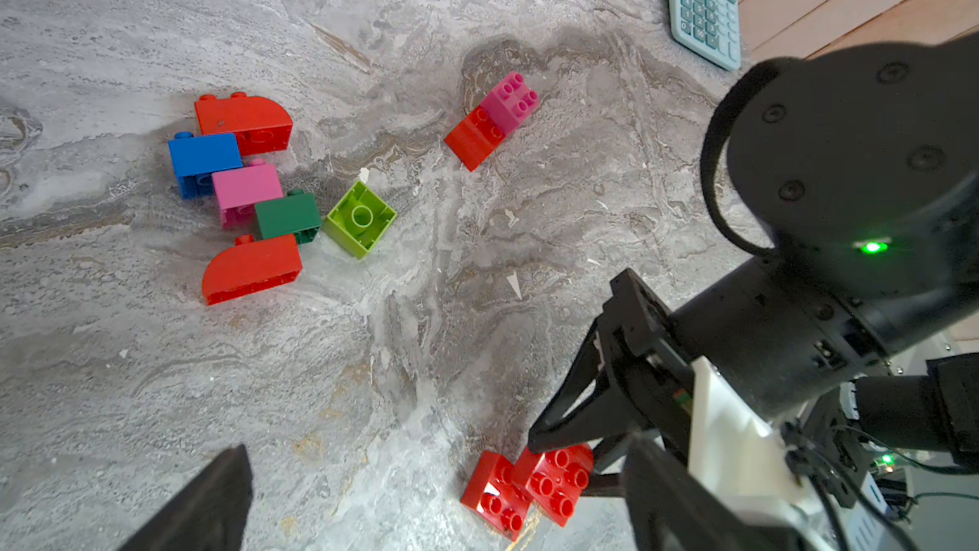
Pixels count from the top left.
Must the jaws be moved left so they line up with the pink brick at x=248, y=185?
Yes.
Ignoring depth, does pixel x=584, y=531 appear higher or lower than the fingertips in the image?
Lower.
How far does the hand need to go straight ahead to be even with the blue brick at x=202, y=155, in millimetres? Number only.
147
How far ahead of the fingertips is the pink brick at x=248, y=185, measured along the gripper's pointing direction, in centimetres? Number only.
14.6
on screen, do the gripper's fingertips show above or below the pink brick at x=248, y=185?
Below.
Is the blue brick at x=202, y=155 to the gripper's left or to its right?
left
